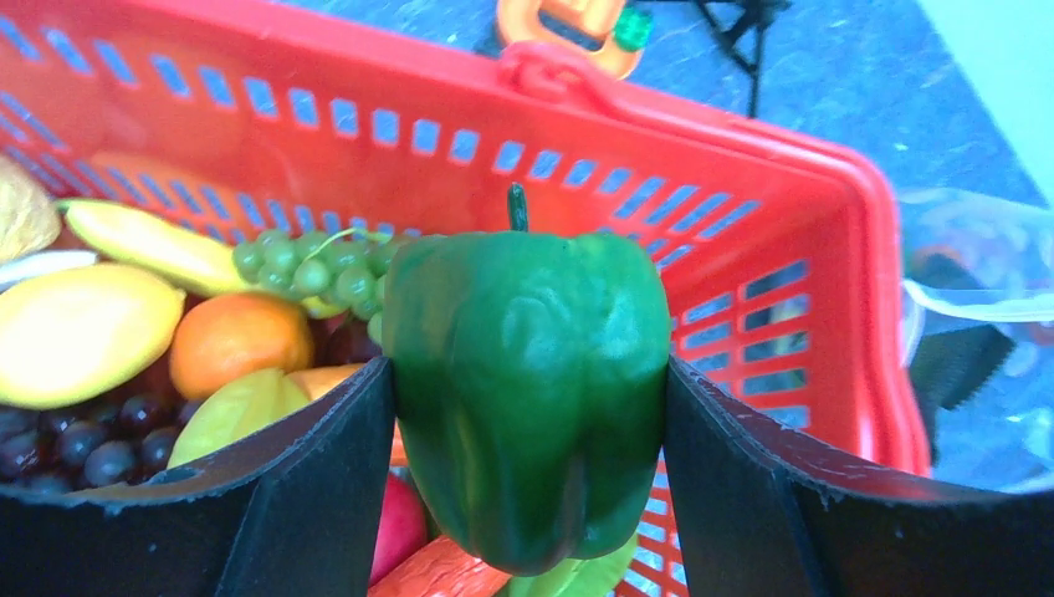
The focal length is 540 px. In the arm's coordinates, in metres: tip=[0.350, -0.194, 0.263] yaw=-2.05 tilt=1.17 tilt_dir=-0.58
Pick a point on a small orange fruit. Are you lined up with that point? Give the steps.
Small orange fruit: pixel (242, 335)
Where the gripper would land if it went straight down: (528, 367)
Gap right in the picture ≈ -0.121 m
Gap up in the picture ≈ 0.038 m
Picture right, in the arm's axes = (cos(yaw), sin(yaw)) = (cos(-2.05), sin(-2.05)) = (-0.461, -0.887)
Picture up, in the arm's axes = (-sin(yaw), cos(yaw)) = (0.887, -0.461)
Move = gap right × picture right + gap up × picture up = -0.121 × (-0.461, -0.887) + 0.038 × (0.887, -0.461) = (0.089, 0.090) m
Target = tip + move = (0.350, -0.194) + (0.089, 0.090) = (0.439, -0.104) m
Distance to move = √(0.089² + 0.090²) = 0.127 m
Lined up (within 0.02 m)? 0.127 ≥ 0.02, so no
